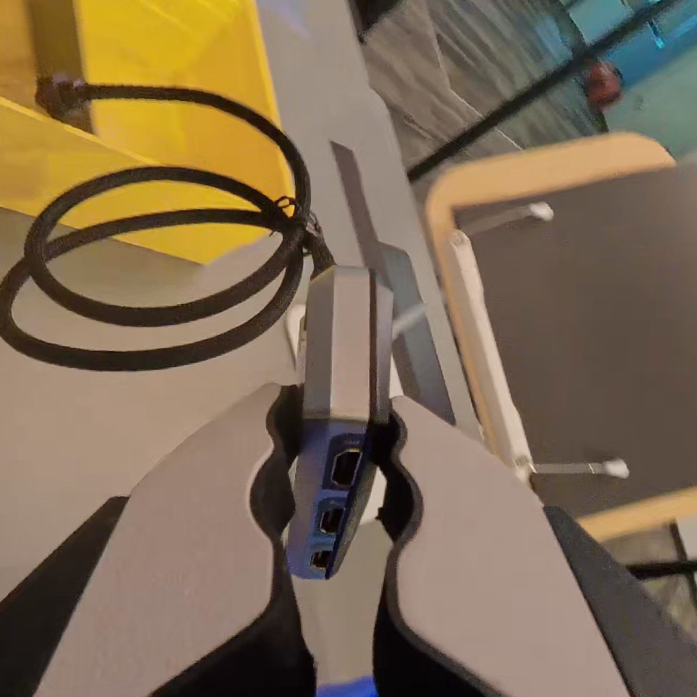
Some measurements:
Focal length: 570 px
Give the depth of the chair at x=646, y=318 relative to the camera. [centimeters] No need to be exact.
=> 51
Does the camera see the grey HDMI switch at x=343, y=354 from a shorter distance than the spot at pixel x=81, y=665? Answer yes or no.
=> no
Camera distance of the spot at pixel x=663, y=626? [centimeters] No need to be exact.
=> 7
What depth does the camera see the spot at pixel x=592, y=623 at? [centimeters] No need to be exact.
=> 7
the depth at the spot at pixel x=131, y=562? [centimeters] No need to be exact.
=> 8
